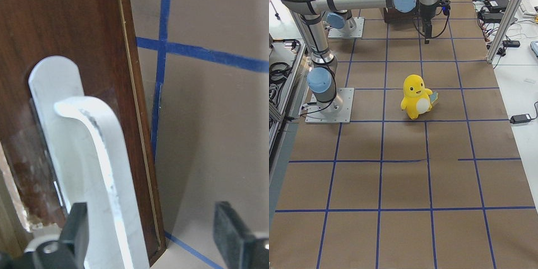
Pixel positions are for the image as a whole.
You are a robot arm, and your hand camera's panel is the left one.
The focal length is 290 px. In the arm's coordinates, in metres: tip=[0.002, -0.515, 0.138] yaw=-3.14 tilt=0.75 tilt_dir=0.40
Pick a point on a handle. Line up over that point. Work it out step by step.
Handle: at (103, 173)
Where the gripper would land: (150, 212)
Gap right in the image ≈ -0.013 m
Gap up in the image ≈ 0.029 m
Image right, in the arm's axes = (cos(yaw), sin(yaw)) = (cos(-3.14), sin(-3.14)) = (-1.000, -0.002)
Image up, in the arm's axes = (-sin(yaw), cos(yaw)) = (0.002, -1.000)
Move = gap right · image right + gap up · image up = -0.013 · (-1.000, -0.002) + 0.029 · (0.002, -1.000) = (0.013, -0.029) m
Goal = tip + move = (0.002, -0.515) + (0.013, -0.029) = (0.015, -0.544) m
Distance to move = √(0.013² + (-0.029)²) = 0.032 m
Lined up already (within 0.02 m)? 0.032 ≥ 0.02, so no
